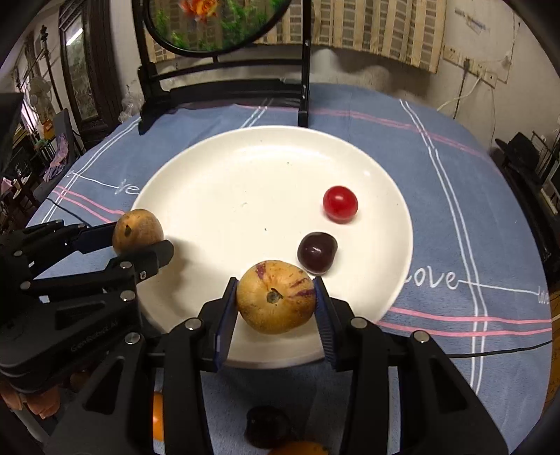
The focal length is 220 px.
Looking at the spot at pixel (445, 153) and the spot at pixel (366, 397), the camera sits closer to the spot at pixel (366, 397).
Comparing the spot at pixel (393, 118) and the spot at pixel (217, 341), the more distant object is the spot at pixel (393, 118).
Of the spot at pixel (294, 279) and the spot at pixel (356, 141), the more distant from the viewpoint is the spot at pixel (356, 141).
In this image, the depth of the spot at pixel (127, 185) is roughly 0.226 m.
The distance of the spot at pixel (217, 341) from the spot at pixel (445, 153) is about 0.393 m.
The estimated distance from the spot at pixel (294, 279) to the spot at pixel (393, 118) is 0.385 m.
